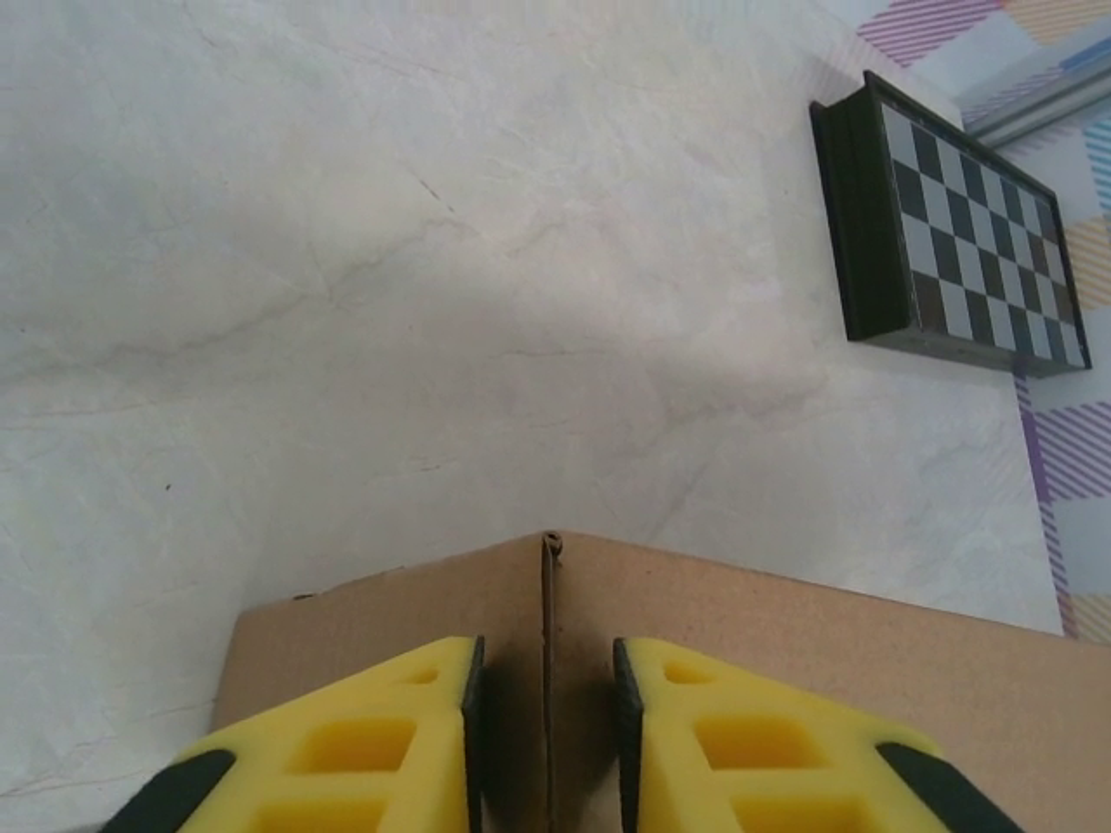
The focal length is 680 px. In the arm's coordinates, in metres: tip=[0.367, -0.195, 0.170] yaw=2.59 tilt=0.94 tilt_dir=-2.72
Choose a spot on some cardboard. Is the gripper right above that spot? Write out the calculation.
Cardboard: pixel (1012, 701)
Spot straight below the gripper: (551, 676)
Error right in the picture ≈ 0.138 m
Error up in the picture ≈ -0.014 m
Picture right, in the arm's axes = (cos(yaw), sin(yaw)) = (cos(2.59), sin(2.59)) = (-0.852, 0.524)
Picture up, in the arm's axes = (-sin(yaw), cos(yaw)) = (-0.524, -0.852)
Move = error right * picture right + error up * picture up = 0.138 * (-0.852, 0.524) + (-0.014) * (-0.524, -0.852) = (-0.110, 0.084) m
Goal = tip + move = (0.367, -0.195) + (-0.110, 0.084) = (0.257, -0.111) m
Distance to move = sqrt((-0.110)^2 + 0.084^2) = 0.138 m
Lined up (within 0.02 m)? 0.138 >= 0.02, so no
